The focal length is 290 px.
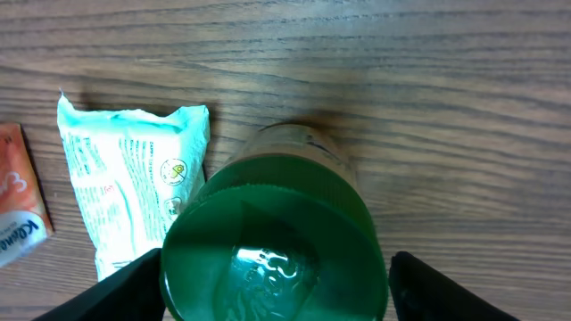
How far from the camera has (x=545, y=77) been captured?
0.131 metres

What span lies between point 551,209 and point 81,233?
0.274 m

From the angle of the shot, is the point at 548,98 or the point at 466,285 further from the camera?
the point at 466,285

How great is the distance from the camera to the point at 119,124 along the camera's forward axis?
13.5 centimetres

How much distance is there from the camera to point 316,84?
0.471 ft

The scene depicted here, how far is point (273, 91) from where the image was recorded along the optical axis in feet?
0.482

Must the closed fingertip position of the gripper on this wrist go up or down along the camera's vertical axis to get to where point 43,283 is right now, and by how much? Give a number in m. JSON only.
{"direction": "down", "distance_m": 0.053}

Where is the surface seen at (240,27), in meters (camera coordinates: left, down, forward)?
(0.021, -0.064, 0.140)

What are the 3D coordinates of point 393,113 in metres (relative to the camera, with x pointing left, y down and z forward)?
(-0.055, -0.023, 0.143)

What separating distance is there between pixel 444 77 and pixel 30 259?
281 millimetres

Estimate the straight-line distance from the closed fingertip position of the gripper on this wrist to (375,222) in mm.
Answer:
84

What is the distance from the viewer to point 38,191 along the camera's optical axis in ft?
0.583

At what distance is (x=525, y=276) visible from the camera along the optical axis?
0.161 meters

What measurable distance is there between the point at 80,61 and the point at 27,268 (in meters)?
0.155

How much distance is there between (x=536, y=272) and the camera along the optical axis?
0.160 m

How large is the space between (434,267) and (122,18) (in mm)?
216

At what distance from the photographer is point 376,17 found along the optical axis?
0.132 metres

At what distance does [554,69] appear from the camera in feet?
0.427

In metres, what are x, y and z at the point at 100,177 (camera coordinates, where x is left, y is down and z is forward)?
(0.093, 0.010, 0.147)

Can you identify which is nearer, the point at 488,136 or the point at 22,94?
the point at 488,136

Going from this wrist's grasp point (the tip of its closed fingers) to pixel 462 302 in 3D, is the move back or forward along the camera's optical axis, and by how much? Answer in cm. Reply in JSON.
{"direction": "back", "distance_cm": 3.4}

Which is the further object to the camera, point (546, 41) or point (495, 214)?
point (495, 214)

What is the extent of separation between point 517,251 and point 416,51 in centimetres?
12.3

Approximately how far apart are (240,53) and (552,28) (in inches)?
5.51

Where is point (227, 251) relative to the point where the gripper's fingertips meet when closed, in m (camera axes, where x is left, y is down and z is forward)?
(0.015, -0.009, -0.014)
